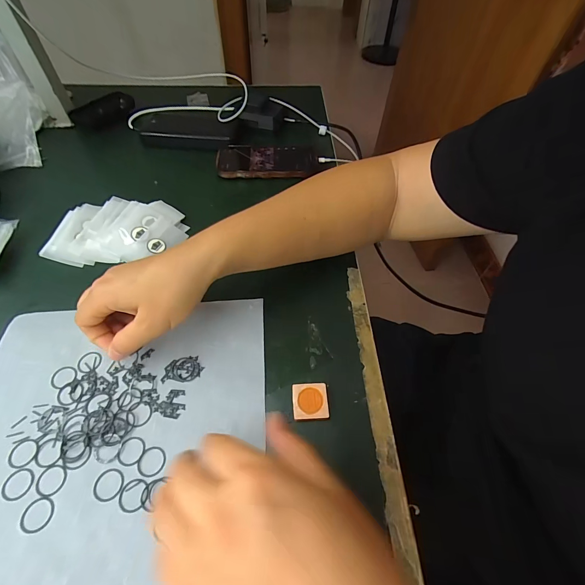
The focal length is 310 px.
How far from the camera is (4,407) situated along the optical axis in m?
0.259

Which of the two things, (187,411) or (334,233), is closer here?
(187,411)

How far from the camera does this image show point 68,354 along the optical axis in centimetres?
28.9

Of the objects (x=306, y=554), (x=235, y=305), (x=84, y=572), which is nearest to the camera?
(x=306, y=554)

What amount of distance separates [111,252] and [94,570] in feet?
0.914

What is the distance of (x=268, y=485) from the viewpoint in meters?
0.138

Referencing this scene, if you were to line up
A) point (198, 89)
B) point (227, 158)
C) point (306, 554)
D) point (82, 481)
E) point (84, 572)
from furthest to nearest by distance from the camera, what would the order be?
point (198, 89) → point (227, 158) → point (82, 481) → point (84, 572) → point (306, 554)

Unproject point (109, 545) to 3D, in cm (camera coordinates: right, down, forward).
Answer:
(-12.3, 17.0, 20.7)

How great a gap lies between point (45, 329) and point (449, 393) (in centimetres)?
41.0

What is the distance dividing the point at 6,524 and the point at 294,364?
0.233m

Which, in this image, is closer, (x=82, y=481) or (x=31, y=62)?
(x=82, y=481)

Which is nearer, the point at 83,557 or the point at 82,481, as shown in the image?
the point at 83,557

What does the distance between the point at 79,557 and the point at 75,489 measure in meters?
0.042

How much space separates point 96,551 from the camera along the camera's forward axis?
206 millimetres

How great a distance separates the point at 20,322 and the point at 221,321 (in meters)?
0.199

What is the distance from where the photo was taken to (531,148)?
9.06 inches

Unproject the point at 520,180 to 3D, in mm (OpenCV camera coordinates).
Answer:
(184, -90, 250)

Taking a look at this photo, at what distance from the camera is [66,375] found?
0.909ft

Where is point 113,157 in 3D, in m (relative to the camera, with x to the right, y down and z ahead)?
(-0.295, -0.223, 0.510)

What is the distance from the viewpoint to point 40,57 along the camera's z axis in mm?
460

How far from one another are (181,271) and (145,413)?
125mm

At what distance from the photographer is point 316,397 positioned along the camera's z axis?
0.263 metres

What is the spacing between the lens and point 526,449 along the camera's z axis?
0.709 ft
